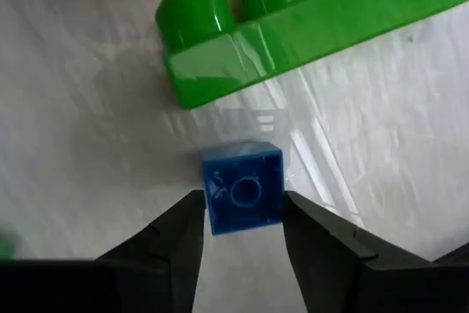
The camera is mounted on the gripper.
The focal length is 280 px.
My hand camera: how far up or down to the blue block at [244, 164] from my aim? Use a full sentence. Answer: The up/down offset of the blue block at [244, 164] from the tool axis, in the gripper's own frame, is 1.4 centimeters up.
